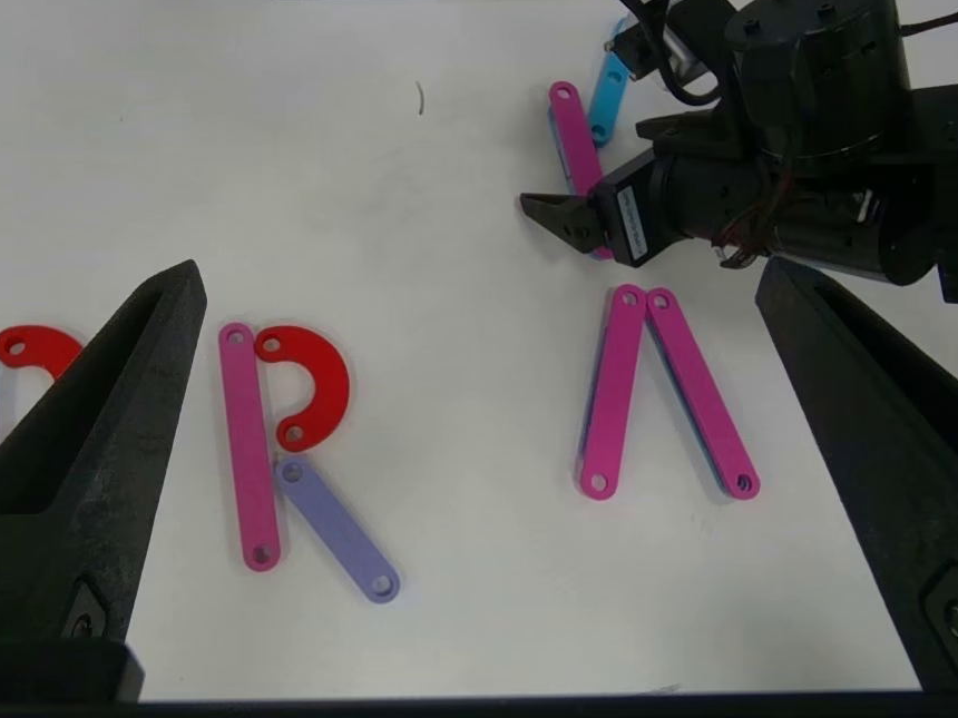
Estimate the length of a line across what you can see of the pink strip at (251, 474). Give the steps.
Physical span ≈ 13.0 cm
Edges: (233, 323), (264, 570)
Span in the image = √((264 − 233)² + (570 − 323)²) = 249 px
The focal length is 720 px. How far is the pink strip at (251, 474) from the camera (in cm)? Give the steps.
Depth = focal length × physical span / span in the image = 720 × 13.0 / 249 = 37.6 cm
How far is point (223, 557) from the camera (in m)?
0.350
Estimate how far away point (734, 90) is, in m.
0.329
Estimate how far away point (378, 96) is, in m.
0.479
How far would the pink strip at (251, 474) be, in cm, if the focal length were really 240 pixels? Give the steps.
Depth = focal length × physical span / span in the image = 240 × 13.0 / 249 = 12.5 cm
